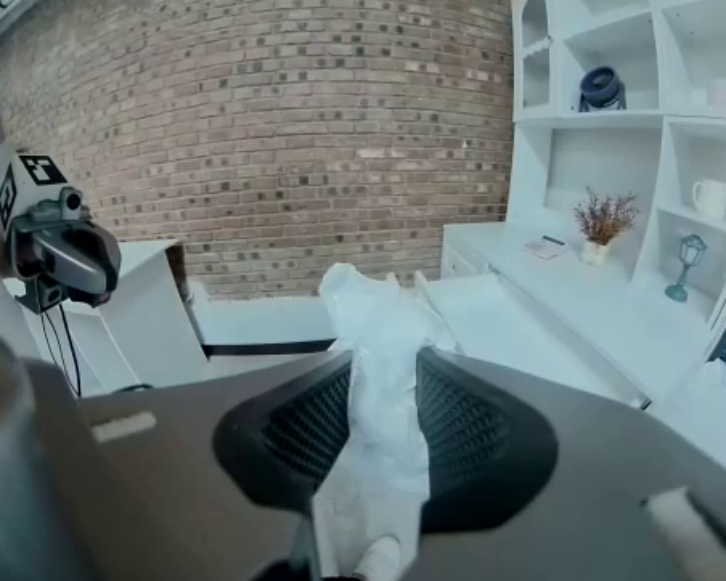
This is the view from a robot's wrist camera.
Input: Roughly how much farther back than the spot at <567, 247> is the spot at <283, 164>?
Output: 234 mm
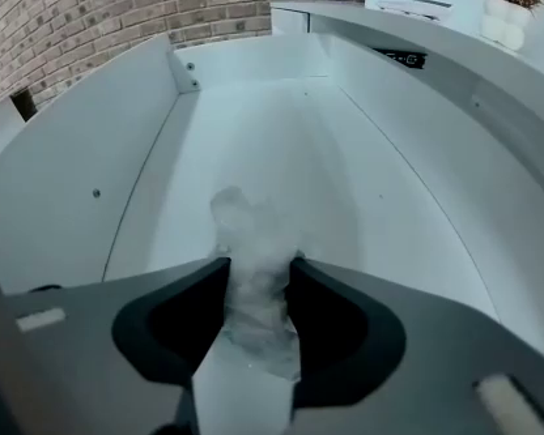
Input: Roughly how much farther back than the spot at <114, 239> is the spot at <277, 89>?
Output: 122 mm
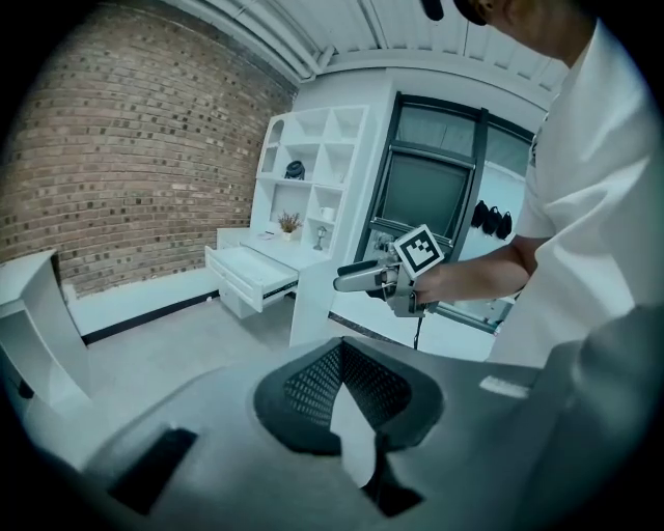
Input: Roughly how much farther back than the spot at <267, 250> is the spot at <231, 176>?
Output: 216 mm
